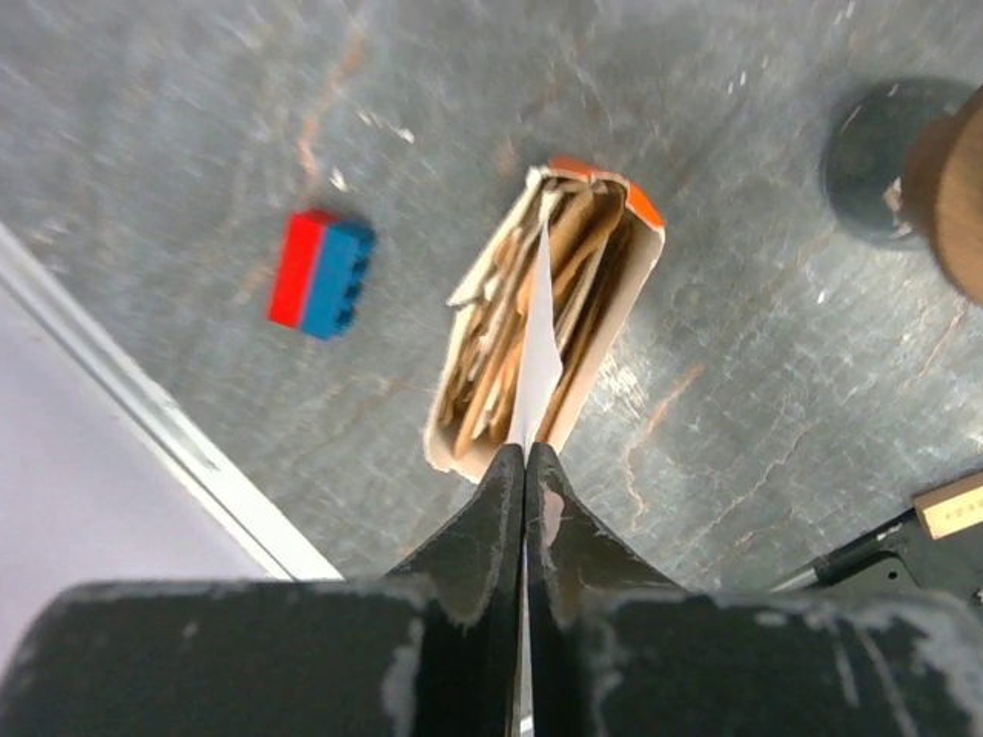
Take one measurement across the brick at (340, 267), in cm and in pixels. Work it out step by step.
Real size ~ 6.6 cm
Edges: (323, 338), (352, 223)
Apparent size = sqrt((352 - 323)**2 + (338 - 223)**2) = 119 px
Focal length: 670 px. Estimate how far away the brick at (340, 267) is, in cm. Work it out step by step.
Distance from the camera = focal length * real size / apparent size = 670 * 6.6 / 119 = 37.2 cm
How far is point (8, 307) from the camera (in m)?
0.430
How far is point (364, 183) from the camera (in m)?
0.380
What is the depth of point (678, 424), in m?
0.422
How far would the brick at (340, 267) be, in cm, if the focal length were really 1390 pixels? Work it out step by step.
Distance from the camera = focal length * real size / apparent size = 1390 * 6.6 / 119 = 77.1 cm
